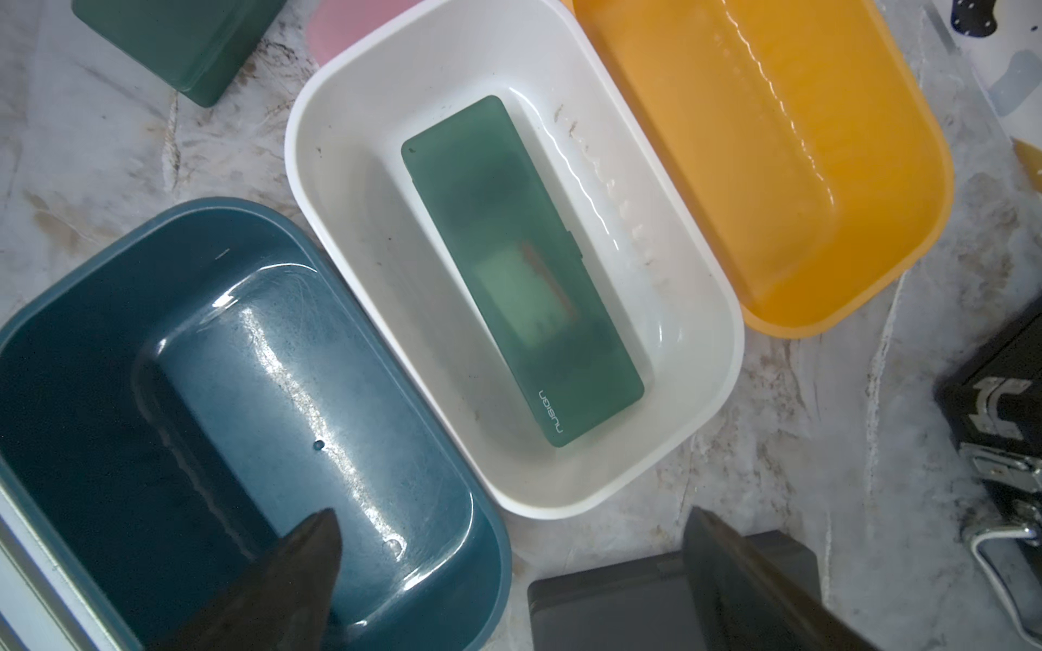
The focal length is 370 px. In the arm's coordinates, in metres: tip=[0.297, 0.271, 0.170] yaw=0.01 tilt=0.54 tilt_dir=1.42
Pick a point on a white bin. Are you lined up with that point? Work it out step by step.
White bin: at (461, 50)
Going straight down, the gripper lands at: (493, 422)
Offset right in the picture ≈ -0.022 m
Offset up in the picture ≈ 0.201 m
Picture right, in the arm's axes = (cos(yaw), sin(yaw)) = (cos(0.01), sin(0.01)) = (1.000, 0.010)
Picture up, in the arm's axes = (-sin(yaw), cos(yaw)) = (-0.010, 1.000)
Move = offset right × picture right + offset up × picture up = -0.022 × (1.000, 0.010) + 0.201 × (-0.010, 1.000) = (-0.024, 0.201) m
New position = tip + move = (0.297, 0.271) + (-0.024, 0.201) = (0.273, 0.472) m
Distance to move = √((-0.024)² + 0.201²) = 0.202 m
Lined up (within 0.02 m)? 0.202 ≥ 0.02, so no
